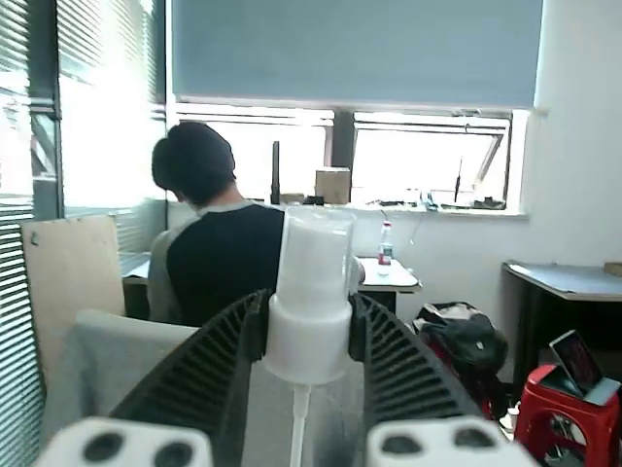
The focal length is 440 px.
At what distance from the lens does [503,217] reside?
2.477m

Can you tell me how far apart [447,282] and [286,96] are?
1372mm

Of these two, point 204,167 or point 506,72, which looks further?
point 506,72

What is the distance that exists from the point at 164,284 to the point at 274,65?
1.684m

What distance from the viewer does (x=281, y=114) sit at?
2.505 metres

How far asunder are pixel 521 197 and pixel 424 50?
96.2 centimetres

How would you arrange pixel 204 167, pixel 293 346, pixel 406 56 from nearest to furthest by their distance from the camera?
pixel 293 346 < pixel 204 167 < pixel 406 56

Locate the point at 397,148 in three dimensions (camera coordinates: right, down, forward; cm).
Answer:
(45.6, -49.0, 252.2)

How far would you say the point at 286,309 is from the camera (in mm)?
126

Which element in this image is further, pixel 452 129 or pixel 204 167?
pixel 452 129

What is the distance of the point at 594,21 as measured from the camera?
230.7 centimetres

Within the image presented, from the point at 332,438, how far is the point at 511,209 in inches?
87.61

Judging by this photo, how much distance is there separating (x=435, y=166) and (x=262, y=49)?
1.153m

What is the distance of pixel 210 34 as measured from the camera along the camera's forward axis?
230.2 cm

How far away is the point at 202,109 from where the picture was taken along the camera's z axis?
2500 mm

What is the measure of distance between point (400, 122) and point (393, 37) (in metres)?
0.446

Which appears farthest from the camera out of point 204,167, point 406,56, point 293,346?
point 406,56

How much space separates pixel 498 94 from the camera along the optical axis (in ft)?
7.604

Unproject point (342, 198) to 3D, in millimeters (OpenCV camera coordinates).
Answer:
(130, -189, 2384)

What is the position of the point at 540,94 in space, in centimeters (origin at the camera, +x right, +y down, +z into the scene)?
(119.7, -74.7, 237.2)

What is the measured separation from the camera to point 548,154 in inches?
95.34

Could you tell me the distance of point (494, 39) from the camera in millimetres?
2271

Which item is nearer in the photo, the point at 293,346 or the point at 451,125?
the point at 293,346
